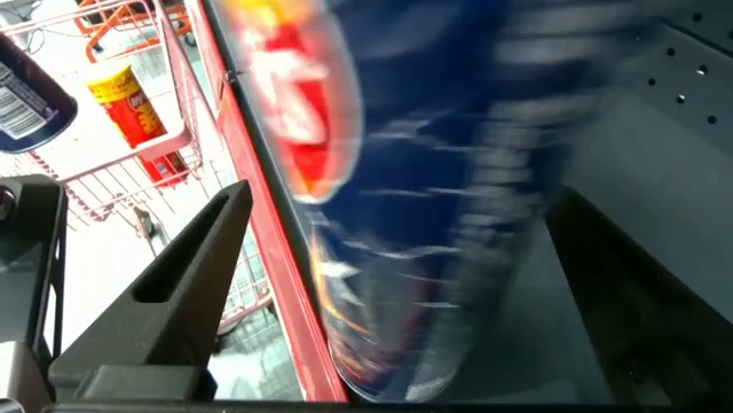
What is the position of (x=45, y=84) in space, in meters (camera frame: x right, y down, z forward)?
(-0.264, -0.103, 0.307)

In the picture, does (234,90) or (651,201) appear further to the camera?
(234,90)

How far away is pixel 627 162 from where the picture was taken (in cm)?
24.8

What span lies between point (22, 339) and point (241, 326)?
808 mm

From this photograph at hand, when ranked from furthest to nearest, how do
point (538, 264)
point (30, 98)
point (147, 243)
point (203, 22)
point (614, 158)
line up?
point (147, 243)
point (203, 22)
point (30, 98)
point (614, 158)
point (538, 264)

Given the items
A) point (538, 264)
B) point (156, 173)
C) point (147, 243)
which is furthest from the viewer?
point (147, 243)

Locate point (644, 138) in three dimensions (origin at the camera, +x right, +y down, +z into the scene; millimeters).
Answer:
(191, -50, 261)

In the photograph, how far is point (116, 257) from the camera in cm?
125.5

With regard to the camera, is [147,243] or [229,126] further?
[147,243]

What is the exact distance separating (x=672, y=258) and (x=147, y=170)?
0.680 meters

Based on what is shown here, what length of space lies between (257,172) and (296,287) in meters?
0.090

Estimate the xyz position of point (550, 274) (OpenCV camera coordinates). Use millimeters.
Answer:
(99, 35, 205)

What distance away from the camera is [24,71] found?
292mm

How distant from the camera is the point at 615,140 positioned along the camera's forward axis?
0.262 m

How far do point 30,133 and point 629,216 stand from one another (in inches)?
17.44

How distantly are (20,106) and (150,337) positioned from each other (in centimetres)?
33.7

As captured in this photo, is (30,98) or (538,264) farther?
(30,98)

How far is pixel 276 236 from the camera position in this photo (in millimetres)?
233

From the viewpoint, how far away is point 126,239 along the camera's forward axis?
1315 millimetres

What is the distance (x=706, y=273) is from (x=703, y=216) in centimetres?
3.8

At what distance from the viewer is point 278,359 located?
1066 mm

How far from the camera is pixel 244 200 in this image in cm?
11.9

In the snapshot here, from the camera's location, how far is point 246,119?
0.302 metres
